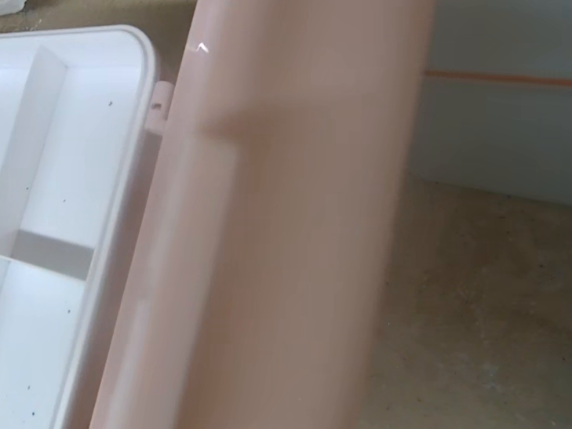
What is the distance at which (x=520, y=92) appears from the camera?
18.7 centimetres

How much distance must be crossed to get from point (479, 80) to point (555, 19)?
0.097 feet

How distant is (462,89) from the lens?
0.192m

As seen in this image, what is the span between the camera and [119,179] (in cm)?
20.4

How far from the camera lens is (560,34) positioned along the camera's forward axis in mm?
159

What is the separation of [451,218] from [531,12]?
155 mm

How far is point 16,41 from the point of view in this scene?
0.819 ft

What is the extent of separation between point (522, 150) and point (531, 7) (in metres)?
0.086

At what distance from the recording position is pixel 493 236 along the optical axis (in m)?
0.297

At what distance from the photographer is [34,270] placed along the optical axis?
0.231m

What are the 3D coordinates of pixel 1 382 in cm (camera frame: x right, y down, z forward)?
(-13.1, 7.5, 22.4)

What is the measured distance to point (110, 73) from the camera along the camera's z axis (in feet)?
0.816

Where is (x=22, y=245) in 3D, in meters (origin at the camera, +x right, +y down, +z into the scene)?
(-0.129, 0.015, 0.240)

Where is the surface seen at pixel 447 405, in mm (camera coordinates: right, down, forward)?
(66, 80, 283)

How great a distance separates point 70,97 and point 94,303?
11.8cm

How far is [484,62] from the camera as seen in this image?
17.4cm
